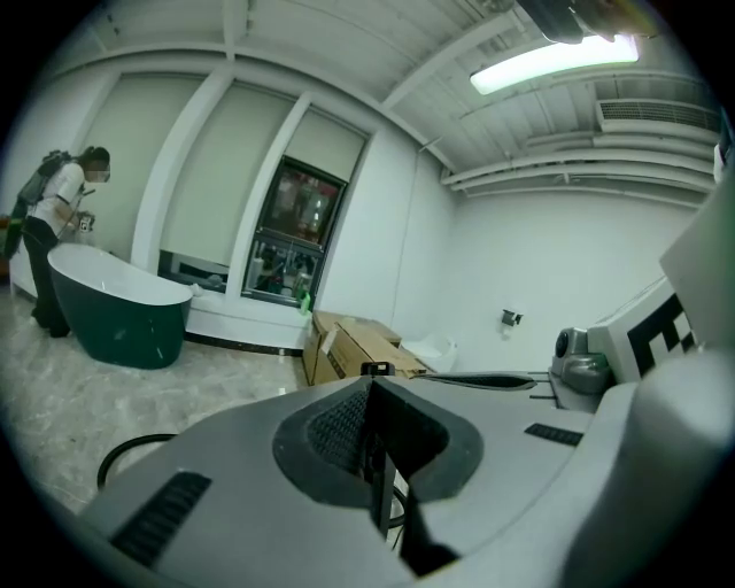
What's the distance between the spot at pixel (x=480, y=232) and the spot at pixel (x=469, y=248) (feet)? About 0.8 ft.
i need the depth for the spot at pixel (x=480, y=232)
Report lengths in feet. Roughly 6.4 ft.
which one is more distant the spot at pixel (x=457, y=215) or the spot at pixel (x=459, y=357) The farther one is the spot at pixel (x=457, y=215).
